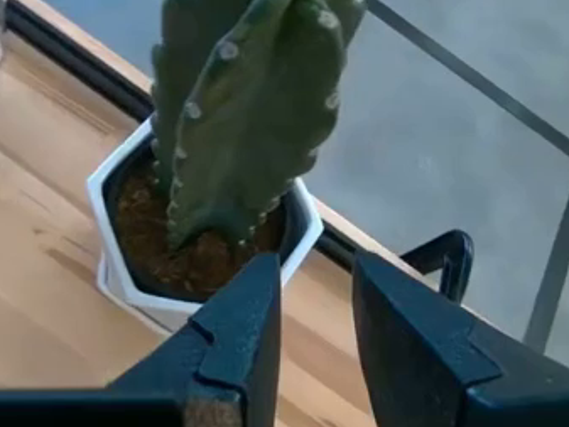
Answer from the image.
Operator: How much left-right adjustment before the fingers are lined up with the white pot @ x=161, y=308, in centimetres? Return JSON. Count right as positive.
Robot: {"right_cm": -7}
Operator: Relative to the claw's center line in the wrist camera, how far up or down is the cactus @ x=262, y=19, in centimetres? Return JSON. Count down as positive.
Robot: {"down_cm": -5}
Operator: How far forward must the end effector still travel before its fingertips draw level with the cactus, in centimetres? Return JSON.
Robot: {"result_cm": 5}
